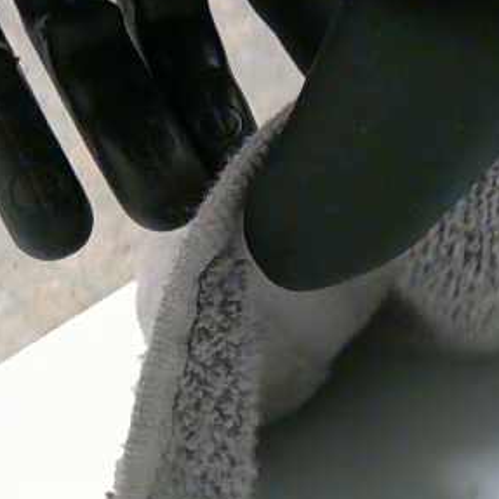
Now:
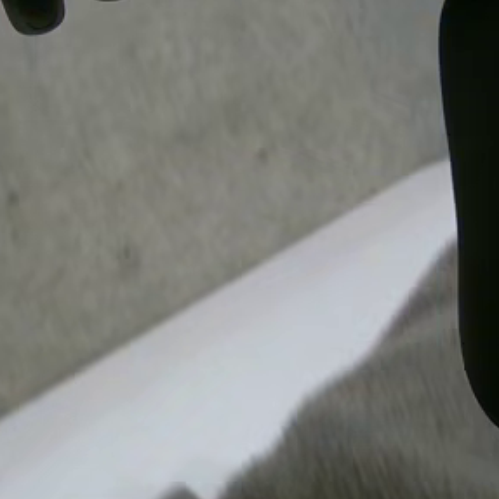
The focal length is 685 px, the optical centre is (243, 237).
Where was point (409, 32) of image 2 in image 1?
out of view
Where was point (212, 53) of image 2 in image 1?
out of view
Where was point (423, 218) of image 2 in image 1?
out of view
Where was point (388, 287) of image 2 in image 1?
out of view
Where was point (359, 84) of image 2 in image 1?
out of view
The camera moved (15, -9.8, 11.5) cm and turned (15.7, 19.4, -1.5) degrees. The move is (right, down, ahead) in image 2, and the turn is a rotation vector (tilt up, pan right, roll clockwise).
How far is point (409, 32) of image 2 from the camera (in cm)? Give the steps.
In image 1: out of view, so can't triangulate
Estimated depth ≈ 92.0 cm
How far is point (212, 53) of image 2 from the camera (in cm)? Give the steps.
In image 1: out of view, so can't triangulate
Estimated depth ≈ 74.0 cm
